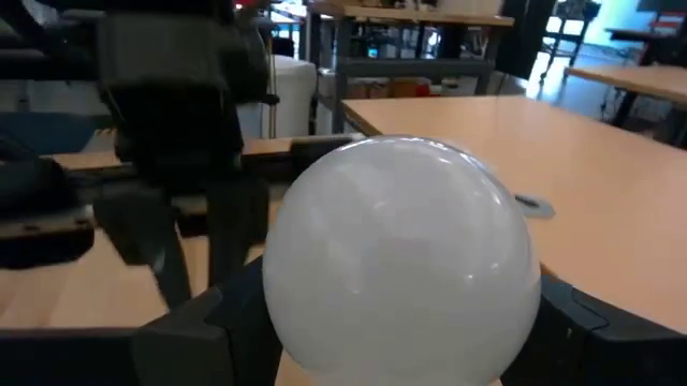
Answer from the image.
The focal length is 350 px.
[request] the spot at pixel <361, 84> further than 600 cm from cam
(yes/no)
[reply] no
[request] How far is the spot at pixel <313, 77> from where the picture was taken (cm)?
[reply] 237.9 cm
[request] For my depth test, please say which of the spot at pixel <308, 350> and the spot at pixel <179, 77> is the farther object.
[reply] the spot at pixel <179, 77>
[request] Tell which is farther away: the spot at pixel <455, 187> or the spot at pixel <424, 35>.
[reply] the spot at pixel <424, 35>
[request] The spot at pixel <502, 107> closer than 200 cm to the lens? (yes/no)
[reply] yes
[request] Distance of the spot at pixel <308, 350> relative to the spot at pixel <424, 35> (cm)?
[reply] 331.4 cm
